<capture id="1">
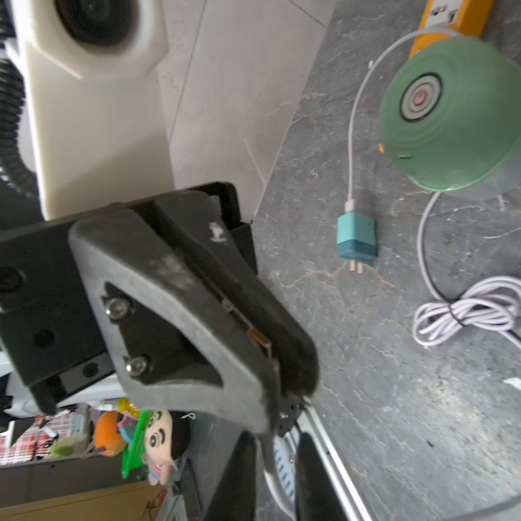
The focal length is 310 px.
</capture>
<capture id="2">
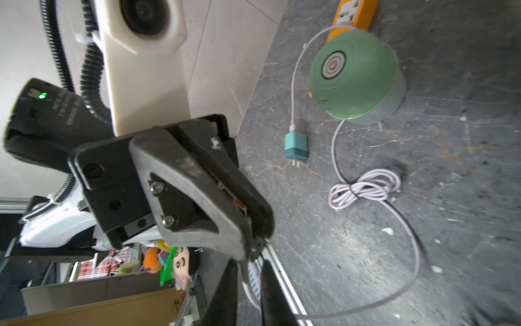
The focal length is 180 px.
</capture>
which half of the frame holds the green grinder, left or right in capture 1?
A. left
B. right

B.

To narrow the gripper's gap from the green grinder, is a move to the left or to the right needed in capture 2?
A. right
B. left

A.

